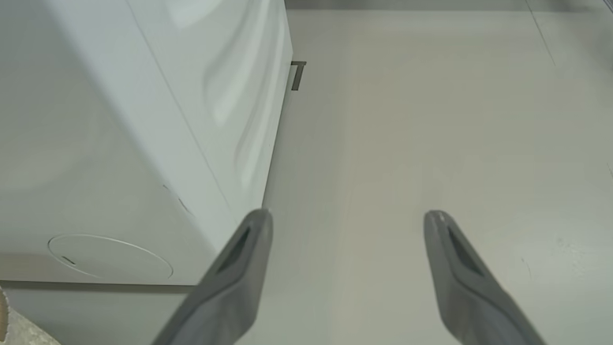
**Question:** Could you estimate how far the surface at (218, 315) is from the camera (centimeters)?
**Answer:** 7.3cm

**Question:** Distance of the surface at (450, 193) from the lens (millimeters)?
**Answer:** 460mm

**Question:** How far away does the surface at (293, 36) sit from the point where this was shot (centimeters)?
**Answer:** 71.4cm

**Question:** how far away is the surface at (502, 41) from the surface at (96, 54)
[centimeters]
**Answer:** 65.8cm

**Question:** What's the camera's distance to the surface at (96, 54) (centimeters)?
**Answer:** 19.0cm

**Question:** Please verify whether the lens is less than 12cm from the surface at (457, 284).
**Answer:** yes

